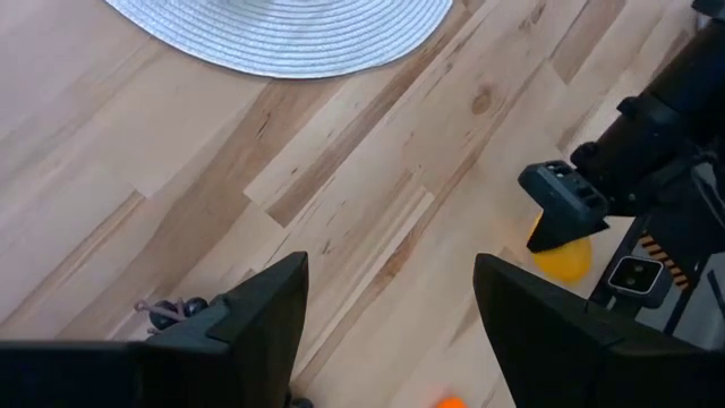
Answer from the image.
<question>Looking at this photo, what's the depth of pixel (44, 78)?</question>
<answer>Its depth is about 24.0 cm.</answer>
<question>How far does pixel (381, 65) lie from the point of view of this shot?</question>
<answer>About 32.5 cm.</answer>
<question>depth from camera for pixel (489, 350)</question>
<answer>Estimated at 36.6 cm.</answer>
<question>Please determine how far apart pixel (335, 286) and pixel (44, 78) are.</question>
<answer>25.0 cm</answer>
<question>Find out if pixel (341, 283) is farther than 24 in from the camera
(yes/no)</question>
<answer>no</answer>
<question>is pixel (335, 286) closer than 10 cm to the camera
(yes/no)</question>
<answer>no</answer>
